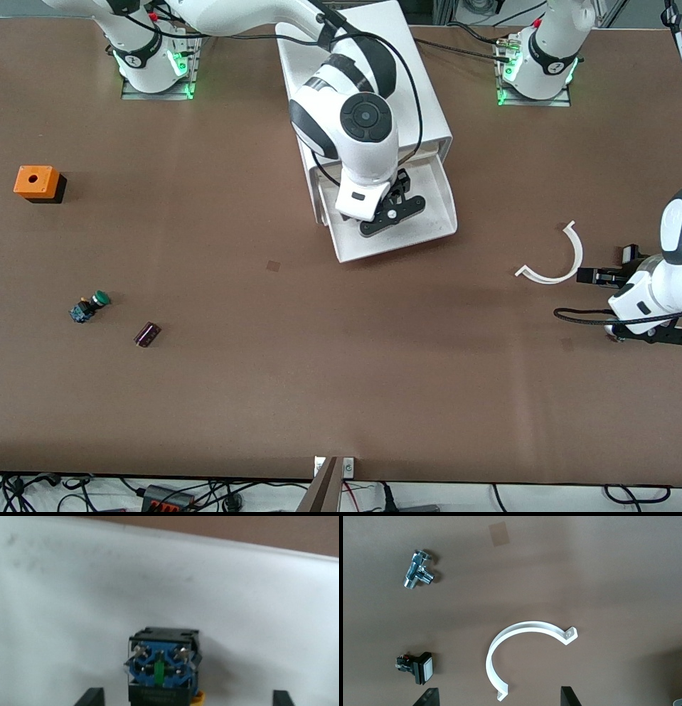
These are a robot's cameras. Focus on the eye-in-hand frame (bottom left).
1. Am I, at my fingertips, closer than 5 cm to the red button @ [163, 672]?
Yep.
